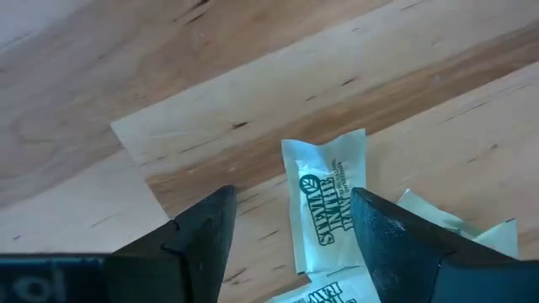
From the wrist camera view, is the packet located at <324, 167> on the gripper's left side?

no

